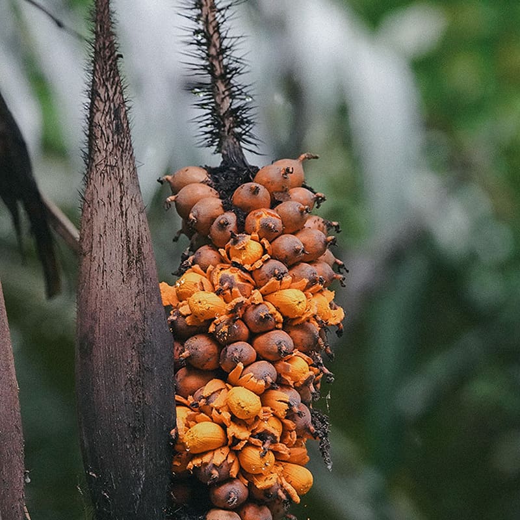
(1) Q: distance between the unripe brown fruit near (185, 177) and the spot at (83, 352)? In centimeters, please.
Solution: 18.6 cm
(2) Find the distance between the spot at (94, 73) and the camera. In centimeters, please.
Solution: 96.5 cm
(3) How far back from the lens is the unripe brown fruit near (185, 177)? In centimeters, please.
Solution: 103.6 cm
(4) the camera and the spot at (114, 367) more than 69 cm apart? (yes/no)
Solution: Yes
